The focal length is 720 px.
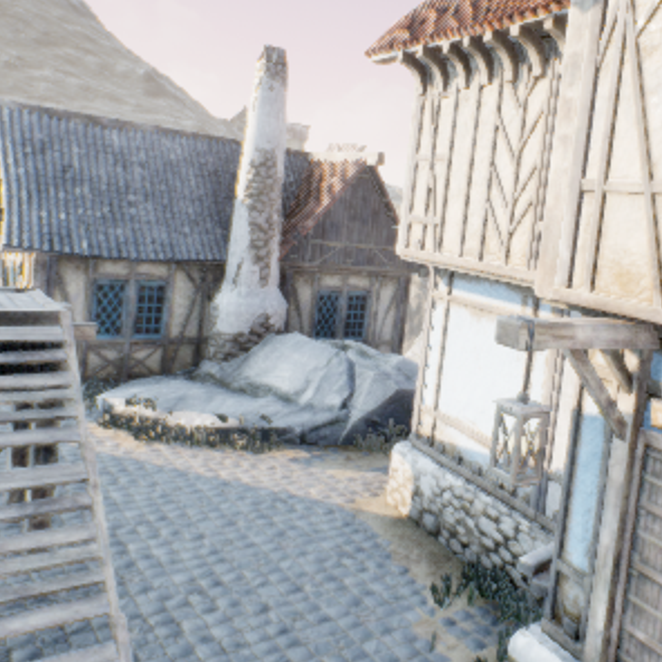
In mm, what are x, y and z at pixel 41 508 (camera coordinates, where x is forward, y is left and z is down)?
(7198, 2519, 1562)

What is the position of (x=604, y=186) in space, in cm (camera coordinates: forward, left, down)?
(554, -227, -120)

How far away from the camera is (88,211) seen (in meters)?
16.6

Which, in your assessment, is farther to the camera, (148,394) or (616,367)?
(148,394)

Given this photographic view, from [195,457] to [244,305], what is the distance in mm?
4625

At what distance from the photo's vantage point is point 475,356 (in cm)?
1006

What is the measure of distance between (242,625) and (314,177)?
44.3 feet

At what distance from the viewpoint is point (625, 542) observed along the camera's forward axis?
18.3ft

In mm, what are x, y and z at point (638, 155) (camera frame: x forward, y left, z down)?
(5250, -2441, -1394)

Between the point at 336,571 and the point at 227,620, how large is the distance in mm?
1655

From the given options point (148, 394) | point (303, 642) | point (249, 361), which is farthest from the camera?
point (249, 361)

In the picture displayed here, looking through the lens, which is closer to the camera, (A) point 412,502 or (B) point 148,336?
(A) point 412,502

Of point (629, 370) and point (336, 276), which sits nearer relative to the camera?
point (629, 370)

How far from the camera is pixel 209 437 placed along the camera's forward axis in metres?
13.8

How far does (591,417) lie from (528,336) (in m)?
1.72

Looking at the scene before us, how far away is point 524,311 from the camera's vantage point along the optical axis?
9096 millimetres

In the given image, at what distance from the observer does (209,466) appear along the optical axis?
13.0m

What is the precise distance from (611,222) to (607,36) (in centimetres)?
157

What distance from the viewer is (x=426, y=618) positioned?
28.0 ft

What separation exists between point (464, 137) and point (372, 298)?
407 inches

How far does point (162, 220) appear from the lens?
17.4 m

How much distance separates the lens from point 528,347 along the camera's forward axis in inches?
187

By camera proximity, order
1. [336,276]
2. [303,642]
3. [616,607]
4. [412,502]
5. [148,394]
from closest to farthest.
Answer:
[616,607]
[303,642]
[412,502]
[148,394]
[336,276]
